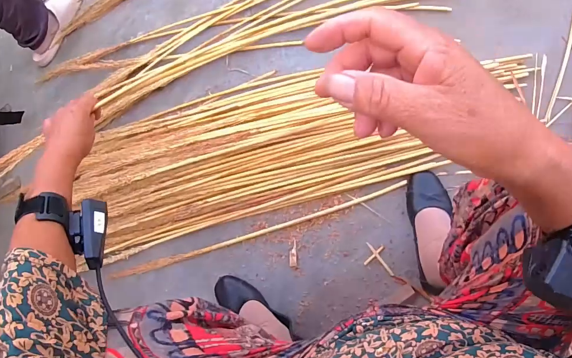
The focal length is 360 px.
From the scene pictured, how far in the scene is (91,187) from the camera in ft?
2.231

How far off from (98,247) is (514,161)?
36.2 cm

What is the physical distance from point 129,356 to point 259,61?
0.597 metres

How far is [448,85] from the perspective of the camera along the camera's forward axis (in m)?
0.160

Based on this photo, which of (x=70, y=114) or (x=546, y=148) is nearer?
(x=546, y=148)

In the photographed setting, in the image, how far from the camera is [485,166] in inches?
6.43

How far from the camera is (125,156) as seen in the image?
683 mm

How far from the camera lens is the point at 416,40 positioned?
0.166 meters

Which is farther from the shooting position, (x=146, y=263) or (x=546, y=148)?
(x=146, y=263)

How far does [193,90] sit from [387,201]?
1.494ft

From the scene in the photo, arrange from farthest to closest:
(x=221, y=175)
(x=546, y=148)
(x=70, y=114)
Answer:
(x=221, y=175), (x=70, y=114), (x=546, y=148)

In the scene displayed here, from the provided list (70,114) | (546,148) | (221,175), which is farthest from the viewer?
(221,175)

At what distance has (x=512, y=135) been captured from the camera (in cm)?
15.3

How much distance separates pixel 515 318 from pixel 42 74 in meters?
1.081

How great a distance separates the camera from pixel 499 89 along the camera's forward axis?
0.153 metres

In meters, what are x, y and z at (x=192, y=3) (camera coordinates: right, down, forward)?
(-0.225, -0.405, 0.758)

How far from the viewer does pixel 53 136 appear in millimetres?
372

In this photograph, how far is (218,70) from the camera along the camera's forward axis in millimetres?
722

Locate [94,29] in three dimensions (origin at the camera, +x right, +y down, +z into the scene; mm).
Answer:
(-495, -378, 776)

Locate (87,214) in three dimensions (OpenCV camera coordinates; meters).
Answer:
(-0.211, 0.036, 0.341)

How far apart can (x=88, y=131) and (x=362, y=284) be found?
0.539 meters

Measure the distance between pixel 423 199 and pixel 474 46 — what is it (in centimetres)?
35.5

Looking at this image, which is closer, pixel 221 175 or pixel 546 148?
pixel 546 148
